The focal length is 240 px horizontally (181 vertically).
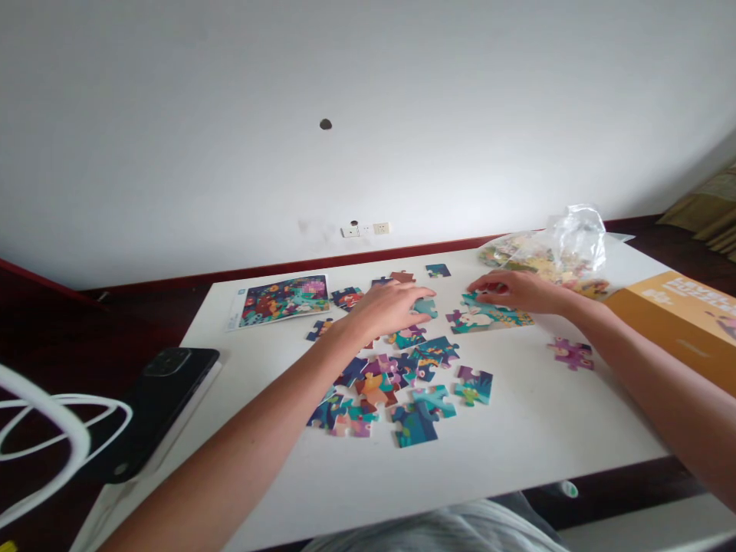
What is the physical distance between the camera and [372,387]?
311 mm

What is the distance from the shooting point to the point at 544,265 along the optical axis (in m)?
0.386

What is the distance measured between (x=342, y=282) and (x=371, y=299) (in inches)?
6.54

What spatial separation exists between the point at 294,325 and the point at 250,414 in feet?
0.604

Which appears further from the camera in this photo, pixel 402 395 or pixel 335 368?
pixel 402 395

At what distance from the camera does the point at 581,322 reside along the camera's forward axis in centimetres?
27.1

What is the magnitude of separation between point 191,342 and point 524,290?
542mm

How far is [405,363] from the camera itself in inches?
12.93

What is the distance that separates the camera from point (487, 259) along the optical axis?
46.6 centimetres

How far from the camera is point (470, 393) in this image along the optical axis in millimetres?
289

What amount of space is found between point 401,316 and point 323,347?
11.0cm

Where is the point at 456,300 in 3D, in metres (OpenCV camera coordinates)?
(0.159, 0.058, 0.408)

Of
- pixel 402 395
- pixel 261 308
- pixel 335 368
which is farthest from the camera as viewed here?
pixel 261 308

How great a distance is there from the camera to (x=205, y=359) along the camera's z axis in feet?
1.143

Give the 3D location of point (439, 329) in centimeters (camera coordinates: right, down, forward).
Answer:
(11.5, 11.1, 36.6)

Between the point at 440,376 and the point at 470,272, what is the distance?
26.3cm

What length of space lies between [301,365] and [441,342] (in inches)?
7.86

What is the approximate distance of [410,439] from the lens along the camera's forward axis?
0.264 m

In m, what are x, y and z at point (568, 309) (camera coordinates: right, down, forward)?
(0.260, 0.057, 0.282)

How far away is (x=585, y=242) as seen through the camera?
0.401 m

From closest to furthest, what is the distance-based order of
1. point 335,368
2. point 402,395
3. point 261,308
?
1. point 335,368
2. point 402,395
3. point 261,308

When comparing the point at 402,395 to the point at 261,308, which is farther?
the point at 261,308
